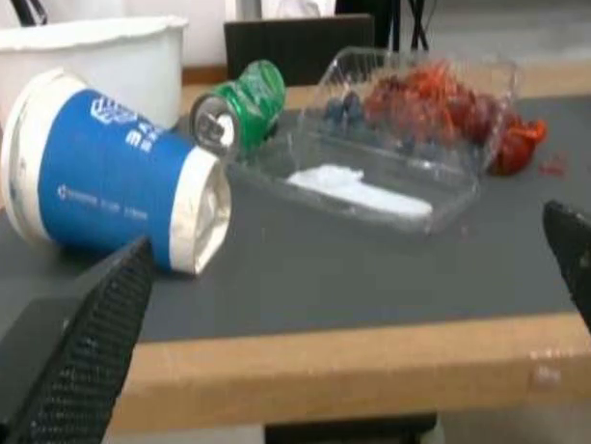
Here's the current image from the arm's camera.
Could you estimate how far the spot at <100, 128> is from the camera (cm)? Round it. Number only.
28

How much is the distance from the spot at <48, 247> to the spot at <142, 385> (cm)? Round it. Number only.
15

Calculate the distance from the spot at <79, 322> to the spot at <161, 246>. Give it in cm. Round it. Number only.
19

